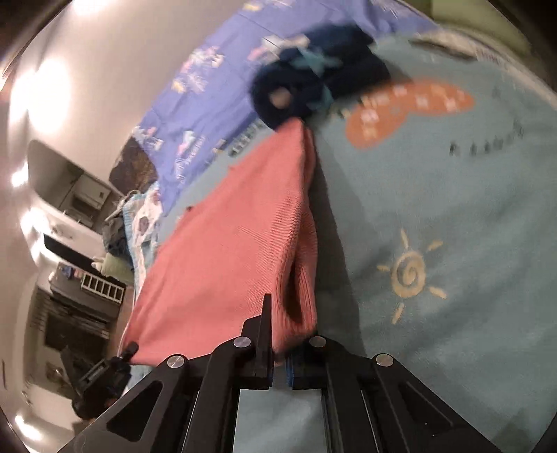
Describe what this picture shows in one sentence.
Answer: A black two-fingered gripper holds a piece of coral-coloured cloth above a grey-green patterned bedspread, with a blurry room in the background to the left.
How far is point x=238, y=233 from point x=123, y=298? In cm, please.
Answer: roughly 428 cm
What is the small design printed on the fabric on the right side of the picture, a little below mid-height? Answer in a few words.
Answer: A yellow sun
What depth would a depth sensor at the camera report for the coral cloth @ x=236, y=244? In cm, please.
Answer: roughly 20 cm
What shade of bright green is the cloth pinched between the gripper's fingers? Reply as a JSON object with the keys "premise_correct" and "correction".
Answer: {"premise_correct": false, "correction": "The cloth between the gripper's fingers is coral pink, not bright green."}
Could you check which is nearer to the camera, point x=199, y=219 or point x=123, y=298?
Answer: point x=199, y=219
